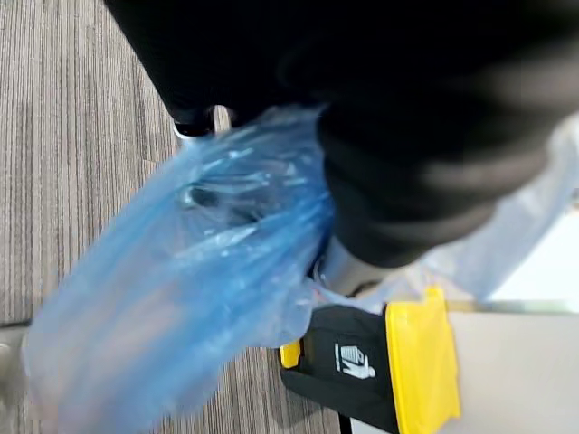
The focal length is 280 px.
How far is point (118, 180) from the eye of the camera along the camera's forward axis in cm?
59.2

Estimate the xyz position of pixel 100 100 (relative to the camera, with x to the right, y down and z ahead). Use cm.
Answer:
(-40.4, -27.6, 58.7)

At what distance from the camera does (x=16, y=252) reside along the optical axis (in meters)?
0.47

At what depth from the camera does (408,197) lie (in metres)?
0.06

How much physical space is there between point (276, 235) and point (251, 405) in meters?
0.79

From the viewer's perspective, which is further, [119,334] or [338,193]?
[119,334]

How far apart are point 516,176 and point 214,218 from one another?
89 mm

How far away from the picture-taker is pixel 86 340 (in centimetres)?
13.3

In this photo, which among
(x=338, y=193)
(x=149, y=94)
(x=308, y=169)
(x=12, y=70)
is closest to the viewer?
(x=338, y=193)

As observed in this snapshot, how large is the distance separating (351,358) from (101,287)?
2.257 feet

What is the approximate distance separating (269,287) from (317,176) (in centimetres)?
4.4

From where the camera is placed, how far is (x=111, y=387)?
5.16 inches

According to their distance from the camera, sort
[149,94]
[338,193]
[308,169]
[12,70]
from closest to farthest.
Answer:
1. [338,193]
2. [308,169]
3. [12,70]
4. [149,94]

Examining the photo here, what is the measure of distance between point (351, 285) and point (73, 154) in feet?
2.13

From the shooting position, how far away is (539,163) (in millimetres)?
59

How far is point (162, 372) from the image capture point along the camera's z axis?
0.13 m

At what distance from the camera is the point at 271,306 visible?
111mm

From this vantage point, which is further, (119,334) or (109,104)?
(109,104)

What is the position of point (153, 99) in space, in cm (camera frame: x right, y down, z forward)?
(-33.5, -31.5, 66.7)

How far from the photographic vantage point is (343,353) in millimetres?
733

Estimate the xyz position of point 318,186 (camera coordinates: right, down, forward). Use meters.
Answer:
(0.008, -0.017, 0.102)

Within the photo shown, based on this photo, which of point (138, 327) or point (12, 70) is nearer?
point (138, 327)

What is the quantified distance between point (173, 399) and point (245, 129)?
0.419 feet
